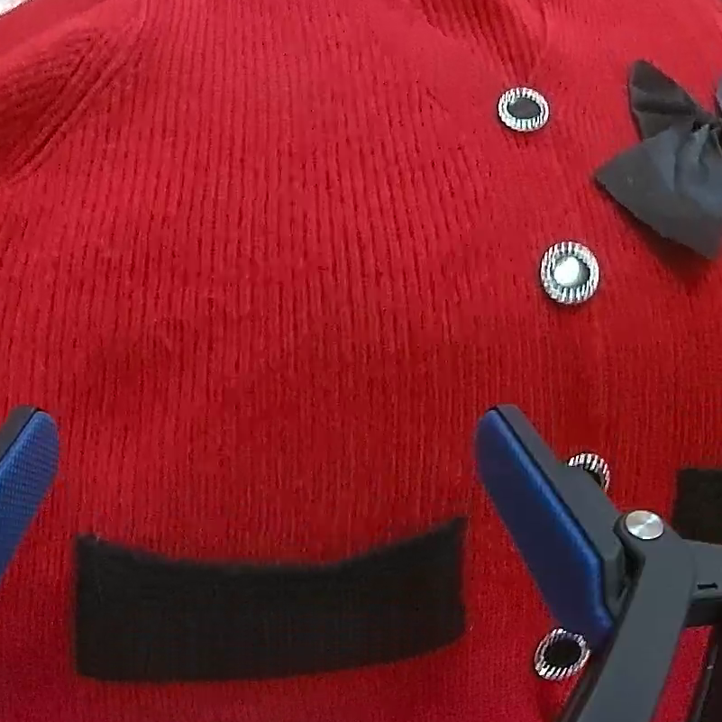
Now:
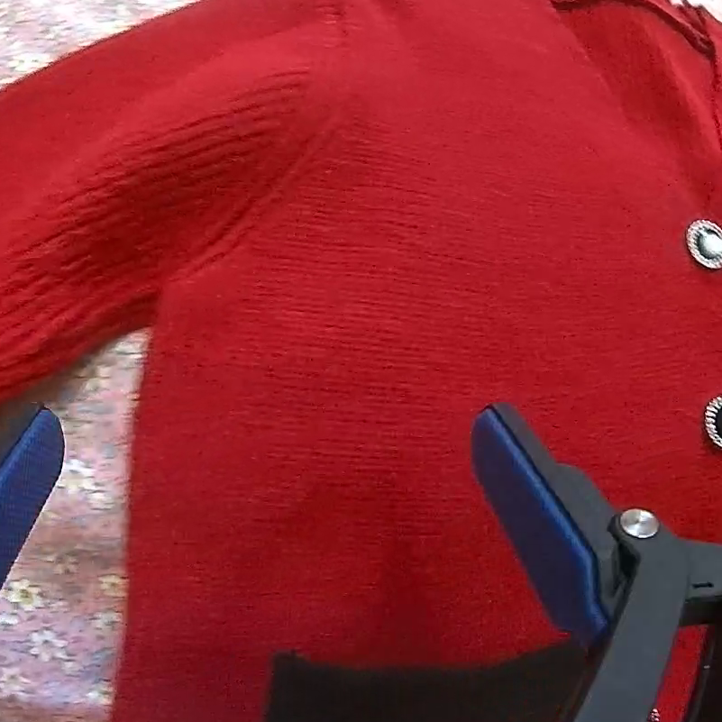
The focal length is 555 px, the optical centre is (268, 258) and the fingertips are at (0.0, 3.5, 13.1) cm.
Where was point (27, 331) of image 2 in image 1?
out of view
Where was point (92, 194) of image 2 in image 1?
out of view
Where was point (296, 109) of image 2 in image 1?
[85, 57]
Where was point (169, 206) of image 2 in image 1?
out of view
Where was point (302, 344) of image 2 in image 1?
[86, 238]
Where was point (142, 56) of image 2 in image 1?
out of view
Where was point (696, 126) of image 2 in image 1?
[507, 14]
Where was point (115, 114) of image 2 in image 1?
out of view
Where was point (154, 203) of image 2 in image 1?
out of view
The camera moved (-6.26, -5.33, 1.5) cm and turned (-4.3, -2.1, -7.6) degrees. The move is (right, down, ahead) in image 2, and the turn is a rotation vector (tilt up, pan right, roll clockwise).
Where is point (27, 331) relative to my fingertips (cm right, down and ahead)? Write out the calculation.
In image 1: out of view, so can't triangulate
Estimated depth ≈ 14.7 cm
Right of the camera ≈ -6.9 cm
Down from the camera ≈ 2.1 cm
Offset = (right, down, depth) - fingertips = (-6.9, 2.1, 14.7) - (0.0, 3.5, 13.1) = (-6.9, -1.4, 1.6) cm
Is that point where the fingertips would close? no
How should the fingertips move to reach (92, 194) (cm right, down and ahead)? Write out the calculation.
In image 1: out of view, so can't triangulate
Estimated depth ≈ 16.1 cm
Right of the camera ≈ -5.3 cm
Down from the camera ≈ -1.9 cm
Offset = (right, down, depth) - fingertips = (-5.3, -1.9, 16.1) - (0.0, 3.5, 13.1) = (-5.3, -5.4, 3.0) cm
Is that point where the fingertips would close? no
